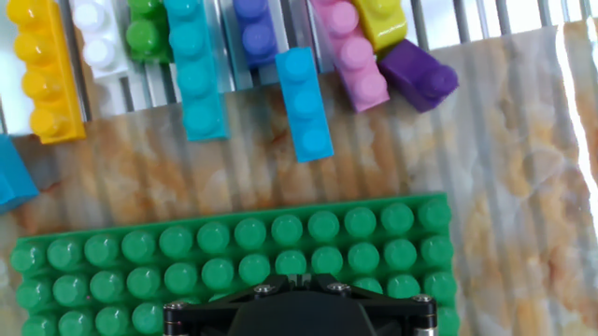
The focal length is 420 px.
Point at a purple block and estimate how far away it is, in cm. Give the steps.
Pixel: (424, 79)
Opposite edges: (401, 93), (434, 58)
Size in the image = sqrt((434 - 401)**2 + (93 - 58)**2) = 48 px
True size ~ 4.1 cm
Depth = focal length * true size / size in the image = 420 * 4.1 / 48 = 35.9 cm
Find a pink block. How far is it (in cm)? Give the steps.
Pixel: (364, 80)
Opposite edges: (334, 56), (369, 42)
Size in the image = sqrt((369 - 334)**2 + (56 - 42)**2) = 38 px
True size ~ 3.2 cm
Depth = focal length * true size / size in the image = 420 * 3.2 / 38 = 35.4 cm
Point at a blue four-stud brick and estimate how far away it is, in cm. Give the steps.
Pixel: (295, 65)
Opposite edges: (292, 50), (316, 159)
Size in the image = sqrt((316 - 292)**2 + (159 - 50)**2) = 112 px
True size ~ 9.2 cm
Depth = focal length * true size / size in the image = 420 * 9.2 / 112 = 34.5 cm
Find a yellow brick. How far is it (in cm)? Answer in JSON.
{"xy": [40, 42], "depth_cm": 36.6}
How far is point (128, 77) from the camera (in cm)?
39.5
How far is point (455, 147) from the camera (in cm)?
40.4
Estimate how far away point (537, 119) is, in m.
0.405
